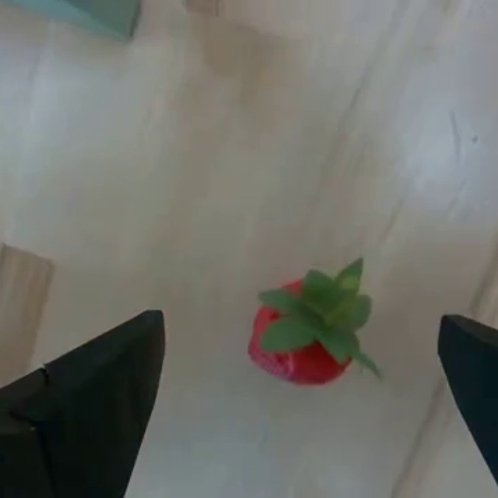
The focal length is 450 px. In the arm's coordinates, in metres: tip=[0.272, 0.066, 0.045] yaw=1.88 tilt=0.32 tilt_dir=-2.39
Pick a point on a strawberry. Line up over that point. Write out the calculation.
Strawberry: pixel (309, 332)
Where the gripper would land: (306, 318)
Gap right in the picture ~ 0.001 m
Gap up in the picture ~ -0.003 m
Picture right, in the arm's axes = (cos(yaw), sin(yaw)) = (cos(1.88), sin(1.88)) = (-0.304, 0.953)
Picture up, in the arm's axes = (-sin(yaw), cos(yaw)) = (-0.953, -0.304)
Move = gap right * picture right + gap up * picture up = 0.001 * (-0.304, 0.953) + (-0.003) * (-0.953, -0.304) = (0.003, 0.002) m
Target = tip + move = (0.272, 0.066) + (0.003, 0.002) = (0.275, 0.068) m
Distance to move = sqrt(0.003**2 + 0.002**2) = 0.004 m
Lined up before moving (within 0.02 m)? 0.004 < 0.02, so yes
